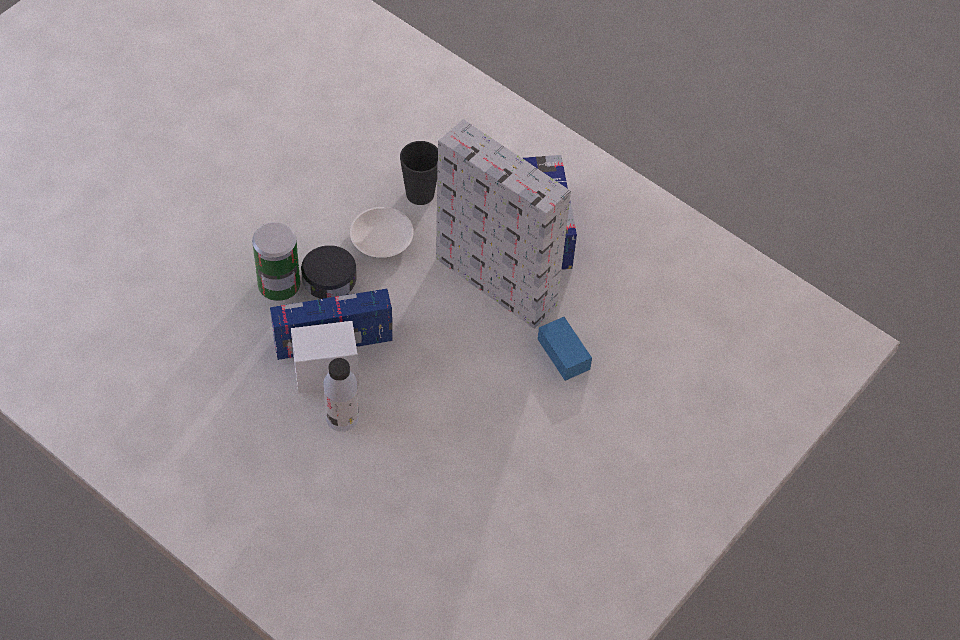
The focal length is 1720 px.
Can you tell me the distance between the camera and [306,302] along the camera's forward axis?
2.55 meters

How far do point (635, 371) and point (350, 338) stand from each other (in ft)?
1.44

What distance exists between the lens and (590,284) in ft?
8.84

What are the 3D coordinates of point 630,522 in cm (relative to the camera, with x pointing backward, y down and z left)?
(-246.2, 29.0, -21.6)

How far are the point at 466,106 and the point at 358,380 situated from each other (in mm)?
581

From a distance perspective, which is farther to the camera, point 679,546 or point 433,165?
point 433,165

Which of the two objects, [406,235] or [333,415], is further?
[406,235]

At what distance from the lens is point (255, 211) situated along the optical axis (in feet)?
9.03

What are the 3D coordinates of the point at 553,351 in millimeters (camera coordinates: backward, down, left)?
(-2588, 47, -111)

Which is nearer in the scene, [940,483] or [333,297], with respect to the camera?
[333,297]

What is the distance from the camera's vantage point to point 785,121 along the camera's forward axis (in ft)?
12.85

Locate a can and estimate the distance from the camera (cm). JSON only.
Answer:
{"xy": [276, 261], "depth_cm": 256.7}

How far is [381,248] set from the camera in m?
2.72

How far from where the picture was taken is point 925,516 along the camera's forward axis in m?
3.36

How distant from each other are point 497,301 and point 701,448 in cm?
39.4

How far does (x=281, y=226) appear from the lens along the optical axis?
258.6 cm

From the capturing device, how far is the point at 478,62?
3987 millimetres

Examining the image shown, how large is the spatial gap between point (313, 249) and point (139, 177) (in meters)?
0.34
